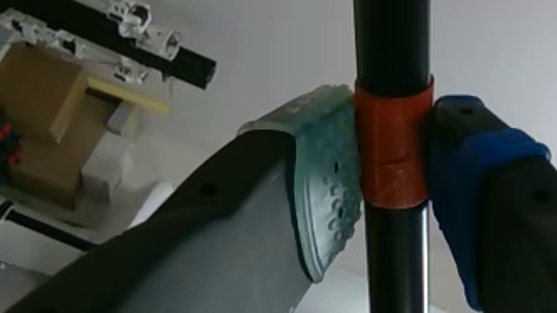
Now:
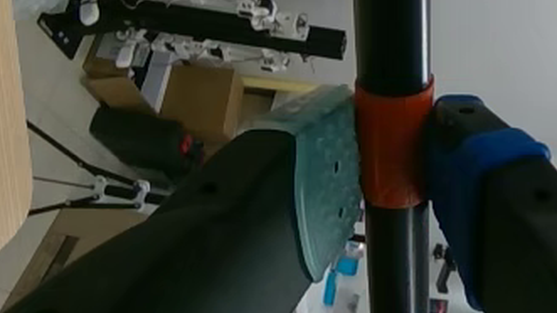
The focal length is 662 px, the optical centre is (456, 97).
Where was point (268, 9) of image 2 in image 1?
[141, 18]
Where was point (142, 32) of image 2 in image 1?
out of view
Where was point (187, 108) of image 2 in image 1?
[15, 94]
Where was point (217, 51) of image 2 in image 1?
[71, 45]
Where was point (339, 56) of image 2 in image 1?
[202, 85]
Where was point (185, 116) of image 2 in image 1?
[11, 103]
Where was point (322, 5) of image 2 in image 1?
[198, 29]
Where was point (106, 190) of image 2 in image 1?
out of view
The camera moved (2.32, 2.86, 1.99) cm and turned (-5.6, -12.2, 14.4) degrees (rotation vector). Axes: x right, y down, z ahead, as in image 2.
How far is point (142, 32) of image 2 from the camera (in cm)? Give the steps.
Match in image 1: out of view, so can't triangulate
Depth ≈ 190.1 cm
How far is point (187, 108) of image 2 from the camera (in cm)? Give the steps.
Match in image 1: (15, 94)
Lens distortion: too large to triangulate
Depth ≈ 224.8 cm
